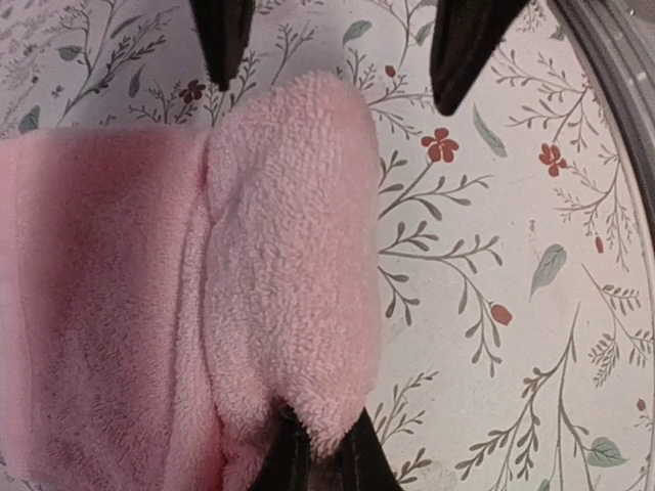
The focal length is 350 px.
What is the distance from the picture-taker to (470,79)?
7.8cm

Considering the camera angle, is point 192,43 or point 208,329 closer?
point 208,329

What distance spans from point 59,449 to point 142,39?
222 millimetres

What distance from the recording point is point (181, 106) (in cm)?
15.3

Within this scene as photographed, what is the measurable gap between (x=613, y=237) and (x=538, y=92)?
0.296ft

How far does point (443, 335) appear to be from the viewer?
125 millimetres

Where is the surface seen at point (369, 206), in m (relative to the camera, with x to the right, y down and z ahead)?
(0.012, -0.009, 0.092)

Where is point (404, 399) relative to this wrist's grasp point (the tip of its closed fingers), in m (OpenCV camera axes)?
(0.029, 0.007, 0.024)

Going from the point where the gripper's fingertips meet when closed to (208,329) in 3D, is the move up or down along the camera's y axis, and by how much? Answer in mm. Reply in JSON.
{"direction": "up", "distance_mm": 26}

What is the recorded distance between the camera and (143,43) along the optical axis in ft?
0.553

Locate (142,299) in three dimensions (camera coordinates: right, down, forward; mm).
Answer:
(-65, 21, 112)

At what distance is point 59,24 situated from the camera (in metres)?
0.182

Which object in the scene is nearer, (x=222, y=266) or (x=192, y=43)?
(x=222, y=266)

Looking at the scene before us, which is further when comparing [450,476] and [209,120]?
[209,120]

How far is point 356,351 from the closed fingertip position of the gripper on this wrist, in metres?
0.030

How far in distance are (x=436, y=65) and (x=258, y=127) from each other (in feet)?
0.180

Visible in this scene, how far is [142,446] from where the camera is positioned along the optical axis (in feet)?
0.321

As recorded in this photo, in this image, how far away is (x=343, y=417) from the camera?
0.074 m

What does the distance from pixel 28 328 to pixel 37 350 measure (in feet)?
0.036

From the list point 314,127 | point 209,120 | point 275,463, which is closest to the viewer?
point 275,463

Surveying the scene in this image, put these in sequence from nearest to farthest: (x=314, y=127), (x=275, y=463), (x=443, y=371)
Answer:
(x=275, y=463) → (x=314, y=127) → (x=443, y=371)

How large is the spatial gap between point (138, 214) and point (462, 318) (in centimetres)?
13.1

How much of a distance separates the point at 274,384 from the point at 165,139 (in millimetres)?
104

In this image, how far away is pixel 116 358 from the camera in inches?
4.24

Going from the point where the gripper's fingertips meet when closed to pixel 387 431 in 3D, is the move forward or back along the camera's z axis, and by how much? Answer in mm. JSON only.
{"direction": "forward", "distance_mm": 21}

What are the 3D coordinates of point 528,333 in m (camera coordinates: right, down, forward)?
(0.084, 0.039, 0.124)

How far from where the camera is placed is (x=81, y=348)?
0.110 m
